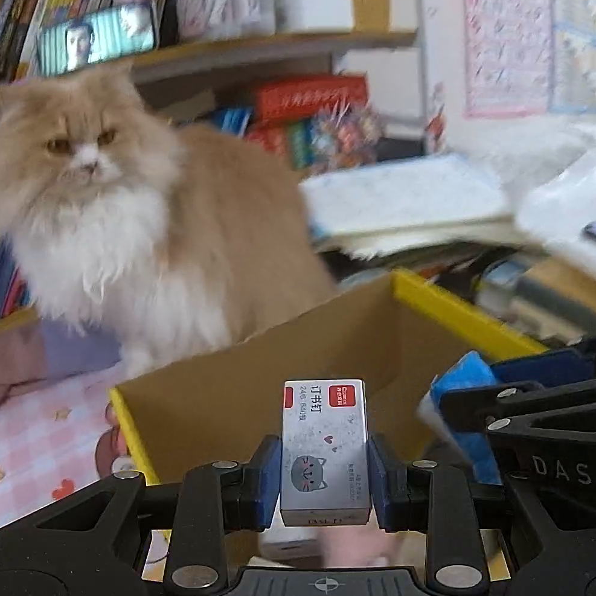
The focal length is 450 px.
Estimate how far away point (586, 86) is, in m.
1.45
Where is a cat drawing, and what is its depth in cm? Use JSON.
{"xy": [308, 473], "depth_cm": 14.5}
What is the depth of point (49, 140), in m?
0.28
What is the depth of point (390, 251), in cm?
46.1
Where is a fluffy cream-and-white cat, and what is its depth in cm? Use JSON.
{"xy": [115, 203], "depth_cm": 33.1}
